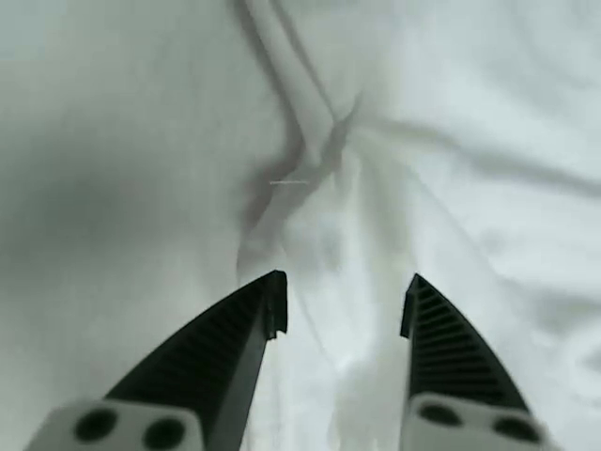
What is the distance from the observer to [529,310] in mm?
175

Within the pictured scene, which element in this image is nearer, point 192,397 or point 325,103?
point 192,397

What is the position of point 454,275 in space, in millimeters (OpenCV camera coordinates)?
(57, 20, 168)

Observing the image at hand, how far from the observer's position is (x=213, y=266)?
158mm

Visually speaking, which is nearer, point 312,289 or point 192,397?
point 192,397

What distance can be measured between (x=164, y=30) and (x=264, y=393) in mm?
138

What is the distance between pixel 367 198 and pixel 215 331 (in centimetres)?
7.9

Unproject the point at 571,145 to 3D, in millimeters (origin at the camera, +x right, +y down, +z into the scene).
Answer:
(99, -31, 162)

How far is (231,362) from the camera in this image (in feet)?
0.305

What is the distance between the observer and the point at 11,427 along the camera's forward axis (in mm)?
161

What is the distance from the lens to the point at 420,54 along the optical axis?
5.89 inches

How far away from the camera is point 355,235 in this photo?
15.9cm

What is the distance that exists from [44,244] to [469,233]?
0.156m

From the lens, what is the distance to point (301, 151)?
0.153m

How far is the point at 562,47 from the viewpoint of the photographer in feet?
0.507

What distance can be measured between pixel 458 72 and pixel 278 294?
10.2cm

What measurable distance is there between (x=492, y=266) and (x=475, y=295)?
1.3cm

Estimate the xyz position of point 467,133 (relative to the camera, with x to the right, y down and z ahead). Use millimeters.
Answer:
(58, -34, 157)

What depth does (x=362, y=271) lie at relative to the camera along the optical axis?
162mm

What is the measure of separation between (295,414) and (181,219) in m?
0.091
